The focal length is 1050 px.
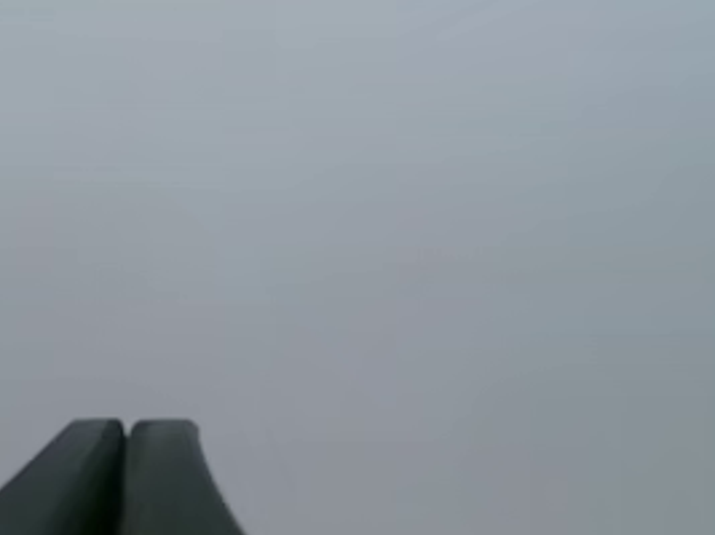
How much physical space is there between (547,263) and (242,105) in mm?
104

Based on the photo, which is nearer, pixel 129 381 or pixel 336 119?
pixel 336 119

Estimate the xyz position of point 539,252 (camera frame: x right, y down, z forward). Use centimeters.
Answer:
(5.4, -0.5, 32.4)

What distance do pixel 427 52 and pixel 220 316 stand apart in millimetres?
106

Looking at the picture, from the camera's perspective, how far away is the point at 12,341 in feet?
1.127

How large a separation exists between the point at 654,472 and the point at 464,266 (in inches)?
3.52

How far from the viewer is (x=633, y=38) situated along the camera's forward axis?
1.004 ft

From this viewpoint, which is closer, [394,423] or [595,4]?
[595,4]

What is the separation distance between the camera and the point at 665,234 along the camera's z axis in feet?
1.053

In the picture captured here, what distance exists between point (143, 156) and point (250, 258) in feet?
0.152

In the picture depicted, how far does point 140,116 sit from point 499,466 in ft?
0.523

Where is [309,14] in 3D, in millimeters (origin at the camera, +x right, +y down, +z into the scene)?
(-14, -75, 306)

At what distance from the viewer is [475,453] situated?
34.3 centimetres

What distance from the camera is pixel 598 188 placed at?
0.318 m

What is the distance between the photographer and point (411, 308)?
0.330m

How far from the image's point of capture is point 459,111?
0.312 metres

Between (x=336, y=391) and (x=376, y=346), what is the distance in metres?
0.020

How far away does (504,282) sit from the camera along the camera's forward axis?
32.7 cm

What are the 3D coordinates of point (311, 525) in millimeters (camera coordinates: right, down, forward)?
(-16, 86, 354)

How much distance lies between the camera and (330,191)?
1.051 ft

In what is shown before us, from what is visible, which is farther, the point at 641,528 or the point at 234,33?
the point at 641,528
